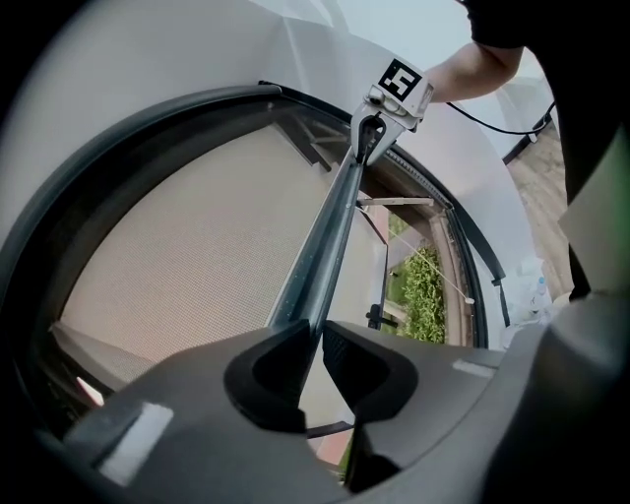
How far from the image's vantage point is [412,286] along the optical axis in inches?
156.66

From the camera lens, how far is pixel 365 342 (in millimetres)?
65

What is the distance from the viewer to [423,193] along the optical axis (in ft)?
1.621

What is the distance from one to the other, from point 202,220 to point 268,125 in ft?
1.456

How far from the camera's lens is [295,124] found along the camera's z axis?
17.59 inches

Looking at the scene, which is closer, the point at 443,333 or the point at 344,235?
the point at 344,235

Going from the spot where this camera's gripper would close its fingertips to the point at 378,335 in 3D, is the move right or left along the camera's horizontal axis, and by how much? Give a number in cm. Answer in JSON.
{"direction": "right", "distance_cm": 2.6}

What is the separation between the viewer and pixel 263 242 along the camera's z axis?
33.1 cm

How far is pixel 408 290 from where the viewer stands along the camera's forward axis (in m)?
4.099

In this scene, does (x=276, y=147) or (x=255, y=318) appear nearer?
(x=255, y=318)

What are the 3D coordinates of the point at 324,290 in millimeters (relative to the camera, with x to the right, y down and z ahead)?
(8, 36, 125)

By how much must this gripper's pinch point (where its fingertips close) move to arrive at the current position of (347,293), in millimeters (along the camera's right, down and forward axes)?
(103, 101, 381)

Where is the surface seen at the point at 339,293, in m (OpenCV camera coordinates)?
(0.075, 0.144, 0.460)

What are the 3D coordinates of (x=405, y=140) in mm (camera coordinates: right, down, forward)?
(318, -387, 410)

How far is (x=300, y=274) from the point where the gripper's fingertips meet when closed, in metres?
0.041

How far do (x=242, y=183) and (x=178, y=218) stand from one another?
17.0 centimetres

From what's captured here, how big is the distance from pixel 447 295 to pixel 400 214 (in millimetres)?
446

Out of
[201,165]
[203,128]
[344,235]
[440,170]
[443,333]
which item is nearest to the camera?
[344,235]

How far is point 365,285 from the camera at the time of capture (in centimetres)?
57.1

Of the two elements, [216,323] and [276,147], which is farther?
[276,147]

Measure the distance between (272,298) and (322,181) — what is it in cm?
46.0

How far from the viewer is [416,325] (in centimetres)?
331.8

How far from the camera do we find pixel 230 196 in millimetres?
302

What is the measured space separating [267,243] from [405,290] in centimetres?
508.2

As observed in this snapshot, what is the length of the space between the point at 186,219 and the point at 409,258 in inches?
227.37

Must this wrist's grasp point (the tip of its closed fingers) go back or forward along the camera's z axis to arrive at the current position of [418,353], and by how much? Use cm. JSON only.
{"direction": "back", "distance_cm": 6.3}

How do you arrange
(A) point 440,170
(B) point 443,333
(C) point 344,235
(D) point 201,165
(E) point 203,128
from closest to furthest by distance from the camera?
(C) point 344,235 → (E) point 203,128 → (D) point 201,165 → (A) point 440,170 → (B) point 443,333
